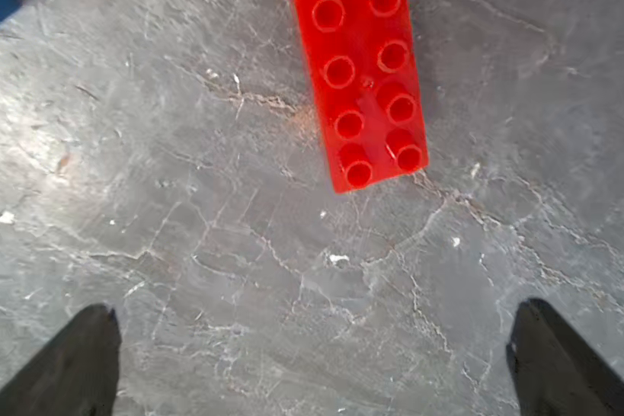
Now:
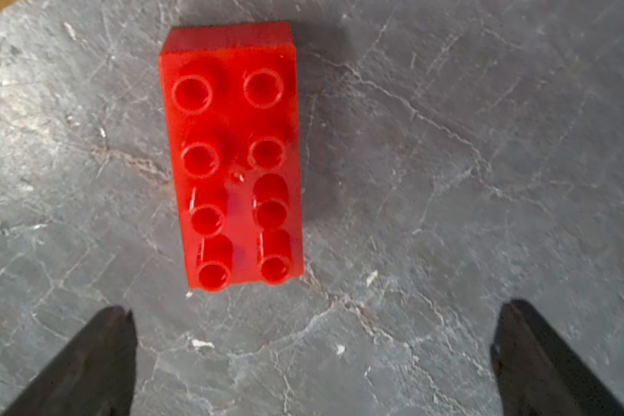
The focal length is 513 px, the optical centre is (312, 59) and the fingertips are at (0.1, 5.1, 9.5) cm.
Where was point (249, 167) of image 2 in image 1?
[379, 71]
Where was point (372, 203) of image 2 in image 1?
[467, 100]
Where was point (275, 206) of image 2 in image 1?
[404, 102]
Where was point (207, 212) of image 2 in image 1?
[350, 117]
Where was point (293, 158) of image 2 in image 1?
[412, 58]
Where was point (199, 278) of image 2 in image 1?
[348, 179]
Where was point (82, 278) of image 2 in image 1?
[232, 215]
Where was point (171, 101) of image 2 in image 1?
[311, 24]
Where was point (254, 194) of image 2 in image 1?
[384, 96]
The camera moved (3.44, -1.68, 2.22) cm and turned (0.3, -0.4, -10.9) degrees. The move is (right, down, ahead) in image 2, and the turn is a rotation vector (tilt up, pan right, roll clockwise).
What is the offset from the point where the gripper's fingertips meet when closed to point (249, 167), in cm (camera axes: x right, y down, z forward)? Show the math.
Same point in image 1: (379, 71)
Lens distortion: small
Corrected for the turn = (379, 71) rotated by (-0.3, 0.4, 10.9) degrees = (379, 86)
Shift in x = 379 - 249 = 130 px
Pixels from centre = 379 - 312 = 67 px
Depth = (focal length · move right - pixels from centre · move ahead) / shift = (513 · 3.44 - 67 · 2.22) / 130 = (1764.72 - 148.74) / 130 = 1615.98 / 130 = 12.4 cm
Right of the camera ≈ -1.5 cm
Down from the camera ≈ 2.4 cm
Offset = (right, down, depth) - fingertips = (-1.5, 2.4, 12.4) - (0.1, 5.1, 9.5) = (-1.6, -2.7, 2.9) cm
Would the fingertips close on that exact spot? no
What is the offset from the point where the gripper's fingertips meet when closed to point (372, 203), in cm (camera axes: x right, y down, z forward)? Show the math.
Same point in image 1: (467, 100)
Lens distortion: small
Corrected for the turn = (467, 100) rotated by (-0.3, 0.4, 10.9) degrees = (460, 132)
Shift in x = 460 - 372 = 88 px
Pixels from centre = 460 - 312 = 148 px
Depth = (focal length · move right - pixels from centre · move ahead) / shift = (513 · 3.44 - 148 · 2.22) / 88 = (1764.72 - 328.56) / 88 = 1436.16 / 88 = 16.3 cm
Right of the camera ≈ 1.9 cm
Down from the camera ≈ 4.2 cm
Offset = (right, down, depth) - fingertips = (1.9, 4.2, 16.3) - (0.1, 5.1, 9.5) = (1.8, -0.9, 6.8) cm
Would the fingertips close on that exact spot? no
